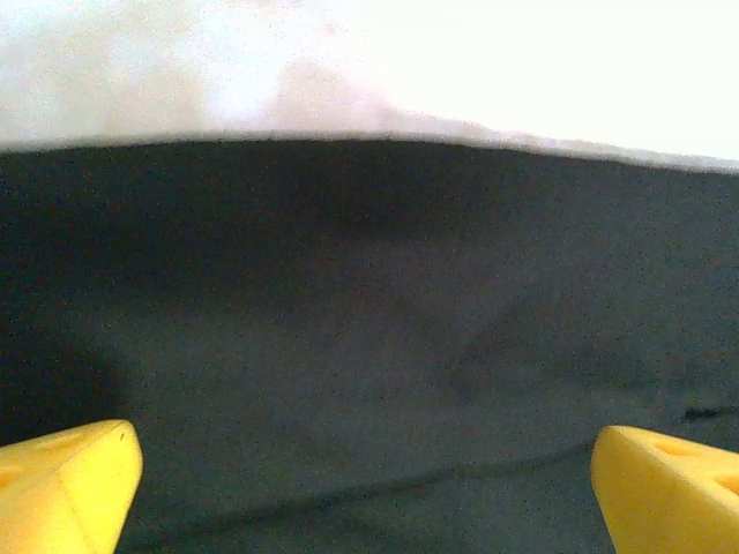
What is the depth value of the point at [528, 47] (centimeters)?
15.0 cm.
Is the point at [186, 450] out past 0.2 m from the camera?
No.
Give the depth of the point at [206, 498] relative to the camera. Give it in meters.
0.115 m.
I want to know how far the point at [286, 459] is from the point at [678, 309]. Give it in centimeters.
18.8 cm.
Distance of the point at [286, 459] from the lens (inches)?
4.9 in.
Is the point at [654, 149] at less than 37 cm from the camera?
Yes.
